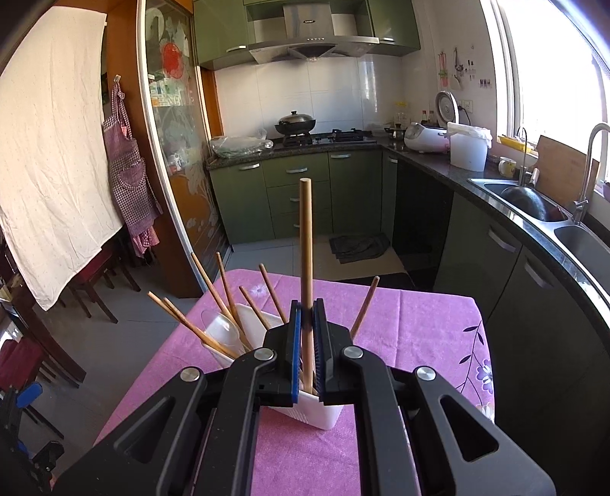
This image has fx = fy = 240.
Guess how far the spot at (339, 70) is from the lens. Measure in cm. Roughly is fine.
Approx. 160 centimeters.

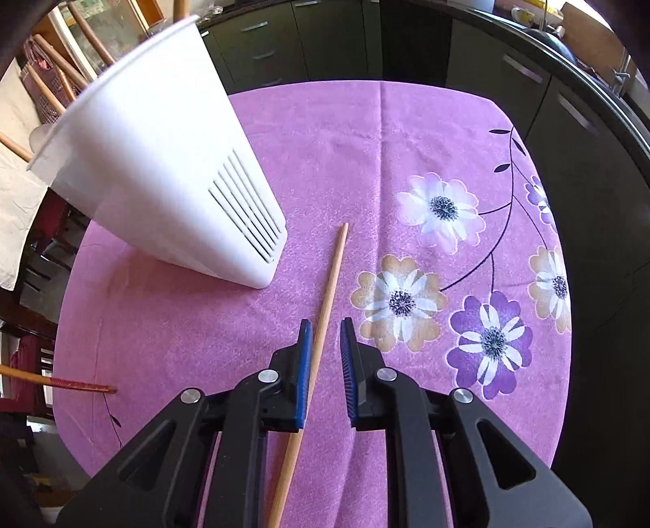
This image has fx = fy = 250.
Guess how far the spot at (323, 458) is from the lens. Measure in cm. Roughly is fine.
Approx. 12 centimeters.

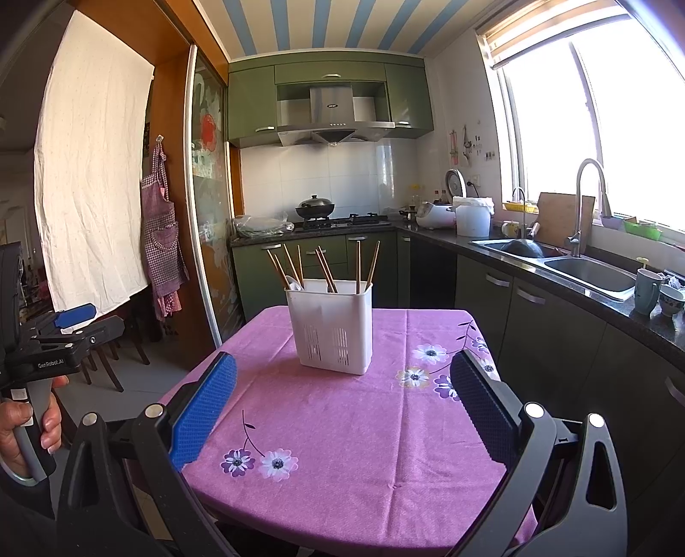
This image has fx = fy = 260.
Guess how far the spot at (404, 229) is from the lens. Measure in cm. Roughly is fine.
Approx. 179 centimeters.

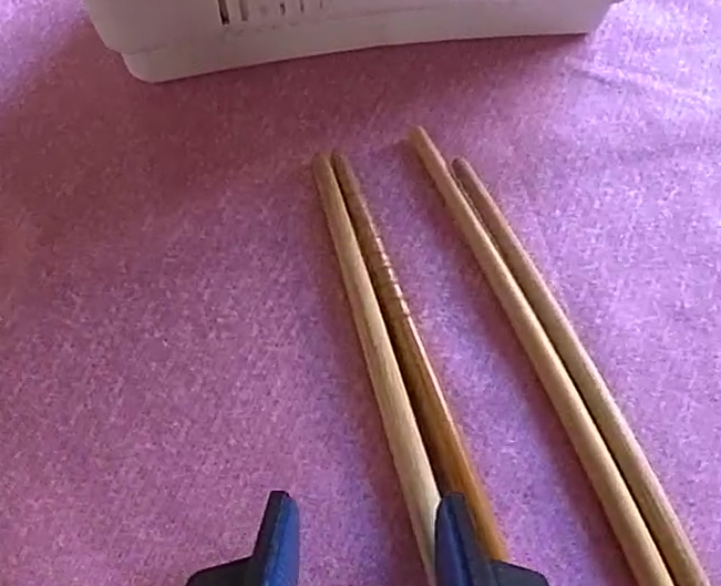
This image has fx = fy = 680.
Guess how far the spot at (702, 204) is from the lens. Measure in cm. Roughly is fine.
Approx. 16 centimeters.

